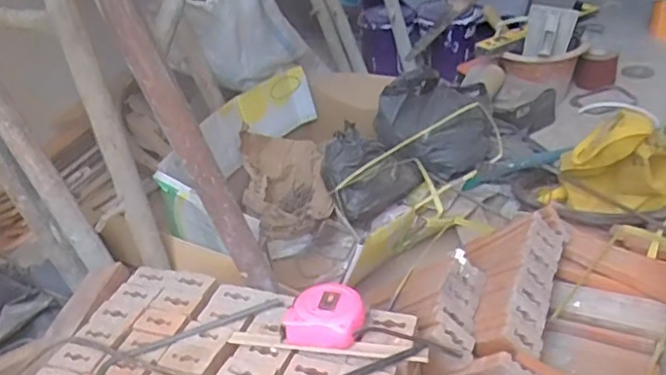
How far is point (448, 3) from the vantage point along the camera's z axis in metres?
1.782

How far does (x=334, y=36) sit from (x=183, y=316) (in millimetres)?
1301

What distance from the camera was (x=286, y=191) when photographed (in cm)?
130.6

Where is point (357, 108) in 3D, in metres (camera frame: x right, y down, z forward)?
(0.062, -0.197, 1.482)

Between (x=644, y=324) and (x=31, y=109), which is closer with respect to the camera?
(x=644, y=324)

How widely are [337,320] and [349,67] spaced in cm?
138.2

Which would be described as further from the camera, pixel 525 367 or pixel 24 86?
pixel 24 86

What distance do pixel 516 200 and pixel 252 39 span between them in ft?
2.130

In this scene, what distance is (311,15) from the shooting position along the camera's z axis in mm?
1927

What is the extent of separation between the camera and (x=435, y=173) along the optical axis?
1273mm

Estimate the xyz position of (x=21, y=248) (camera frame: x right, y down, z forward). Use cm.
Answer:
(-56.6, 11.0, 108.4)

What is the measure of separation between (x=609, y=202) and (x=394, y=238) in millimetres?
403

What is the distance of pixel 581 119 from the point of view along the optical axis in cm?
163.2

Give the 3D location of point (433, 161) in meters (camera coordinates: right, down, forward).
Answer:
(0.213, -0.055, 1.265)

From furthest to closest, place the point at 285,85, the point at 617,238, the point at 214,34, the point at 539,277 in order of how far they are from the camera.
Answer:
the point at 285,85, the point at 214,34, the point at 617,238, the point at 539,277

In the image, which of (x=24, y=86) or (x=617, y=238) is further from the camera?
(x=24, y=86)

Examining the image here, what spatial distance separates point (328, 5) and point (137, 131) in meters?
0.777

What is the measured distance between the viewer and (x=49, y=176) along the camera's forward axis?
91.4 cm

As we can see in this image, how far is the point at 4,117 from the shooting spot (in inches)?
34.58

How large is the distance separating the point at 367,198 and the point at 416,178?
0.127m

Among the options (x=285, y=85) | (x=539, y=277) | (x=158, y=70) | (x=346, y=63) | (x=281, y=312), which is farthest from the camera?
(x=346, y=63)

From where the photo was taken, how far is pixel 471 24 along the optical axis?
5.777 ft

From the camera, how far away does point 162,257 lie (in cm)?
106.9
